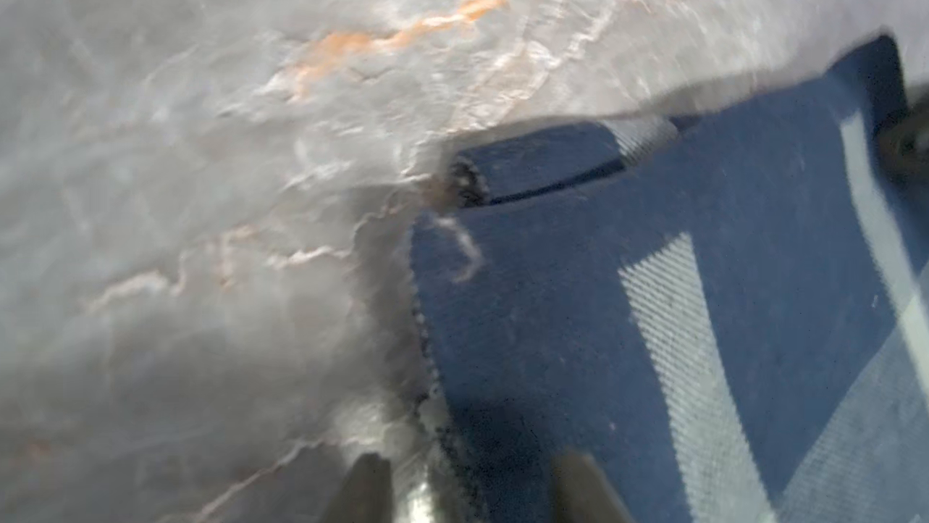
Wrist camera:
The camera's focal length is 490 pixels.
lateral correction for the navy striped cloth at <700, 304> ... right
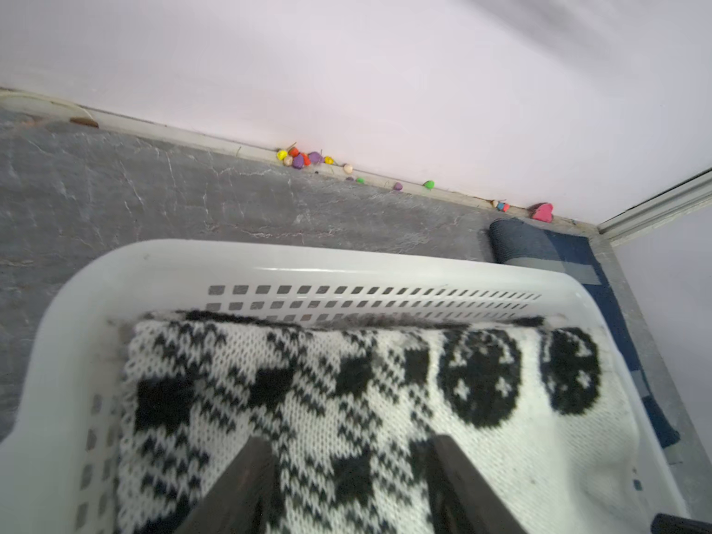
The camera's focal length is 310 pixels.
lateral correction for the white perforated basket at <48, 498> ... left
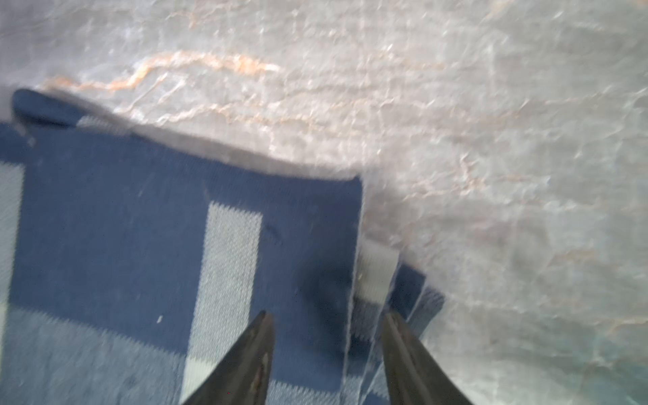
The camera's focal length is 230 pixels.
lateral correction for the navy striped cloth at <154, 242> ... left
